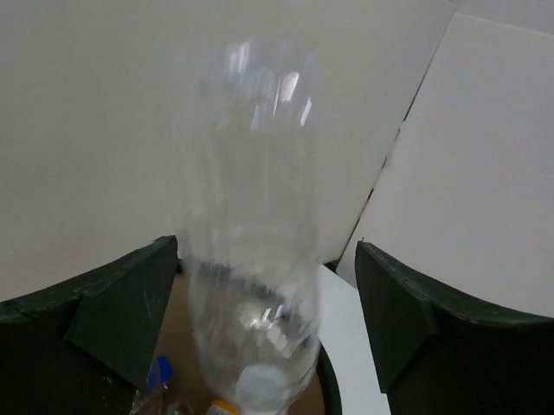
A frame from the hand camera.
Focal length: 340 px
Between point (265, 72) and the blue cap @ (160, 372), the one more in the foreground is the blue cap @ (160, 372).
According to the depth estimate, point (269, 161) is 16.6 inches from the camera.
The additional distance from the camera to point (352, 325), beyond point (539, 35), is 5.4 inches.
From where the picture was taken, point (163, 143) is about 11.8 inches away.
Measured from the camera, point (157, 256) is 5.1 inches away.
